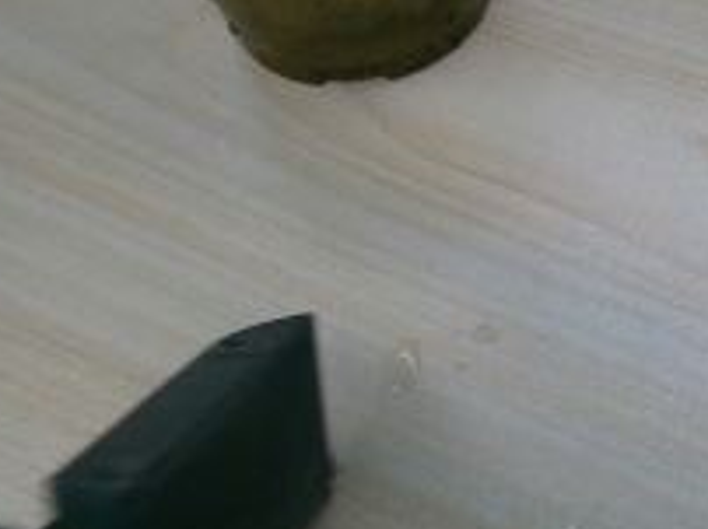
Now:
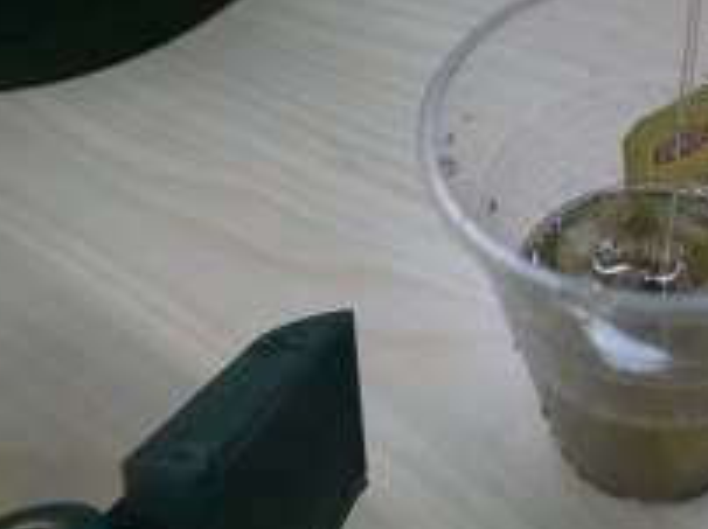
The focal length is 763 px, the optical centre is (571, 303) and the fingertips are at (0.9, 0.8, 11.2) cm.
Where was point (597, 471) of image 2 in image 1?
[278, 47]
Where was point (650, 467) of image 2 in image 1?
out of view
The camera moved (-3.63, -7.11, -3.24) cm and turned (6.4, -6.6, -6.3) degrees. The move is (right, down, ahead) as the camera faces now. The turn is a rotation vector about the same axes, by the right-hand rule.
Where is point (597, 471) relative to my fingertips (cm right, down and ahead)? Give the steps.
Match in image 1: (278, 47)
Lens distortion: small
Without the rotation = (278, 47) rotated by (-6.4, 6.6, 6.3) degrees = (405, 122)
Disparity in y = 122 - 471 = -349 px
Pixels from centre = 122 - 303 = -181 px
Depth = (focal length × move down - pixels from centre × move ahead) / disparity = (763 × (-7.11) - (-181) × (-3.24)) / (-349) = (-5424.93 - 586.44) / (-349) = -6011.37 / (-349) = 17.2 cm
Right of the camera = (x - centre x) × depth / focal length = (597 - 571) × 17.2 / 763 = 0.6 cm
Down from the camera = (y - centre y) × depth / focal length = (471 - 303) × 17.2 / 763 = 3.8 cm
Offset = (right, down, depth) - fingertips = (0.6, 3.8, 17.2) - (0.9, 0.8, 11.2) = (-0.3, 3.0, 6.0) cm
Between the fingers? no
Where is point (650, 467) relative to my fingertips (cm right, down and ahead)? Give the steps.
Match in image 1: out of view, so can't triangulate
Depth ≈ 15.4 cm
Right of the camera = (x - centre x) × depth / focal length = (650 - 571) × 15.4 / 763 = 1.6 cm
Down from the camera = (y - centre y) × depth / focal length = (467 - 303) × 15.4 / 763 = 3.3 cm
Offset = (right, down, depth) - fingertips = (1.6, 3.3, 15.4) - (0.9, 0.8, 11.2) = (0.7, 2.5, 4.2) cm
Between the fingers? no
